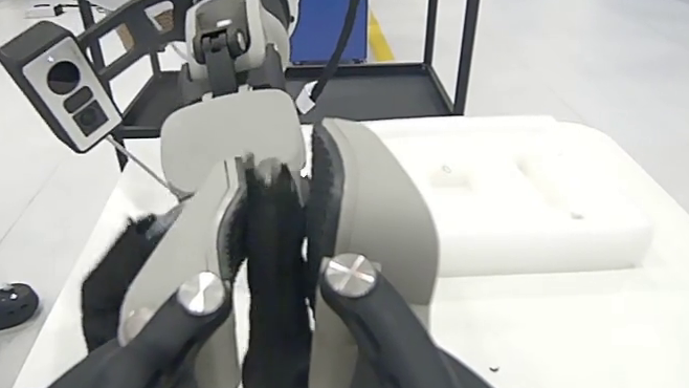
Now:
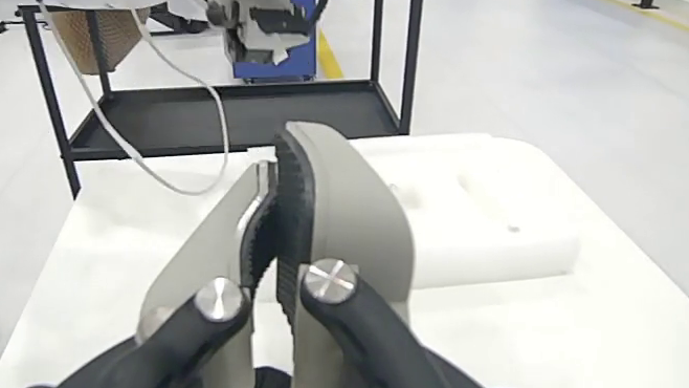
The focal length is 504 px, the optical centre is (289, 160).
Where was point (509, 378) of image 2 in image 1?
[565, 375]
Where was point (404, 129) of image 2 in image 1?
[458, 111]
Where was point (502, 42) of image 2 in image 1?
[562, 28]
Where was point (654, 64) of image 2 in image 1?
out of view
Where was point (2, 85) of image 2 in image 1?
hidden
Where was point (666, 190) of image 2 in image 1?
out of view
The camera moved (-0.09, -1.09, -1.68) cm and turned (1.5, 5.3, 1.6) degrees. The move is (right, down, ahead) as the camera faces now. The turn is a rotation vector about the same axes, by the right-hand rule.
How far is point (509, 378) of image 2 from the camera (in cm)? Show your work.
In image 1: (565, 375)
Lens distortion: too large to triangulate
Depth by eye ~ 37.3 cm
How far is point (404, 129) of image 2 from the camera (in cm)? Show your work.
In image 1: (458, 111)
Lens distortion: small
With the camera's turn undone = (458, 111) rotated by (-1.5, -5.3, -1.6) degrees = (406, 121)
Shift in y = 121 - 129 = -8 px, too small to triangulate
Depth by eye ~ 103.6 cm
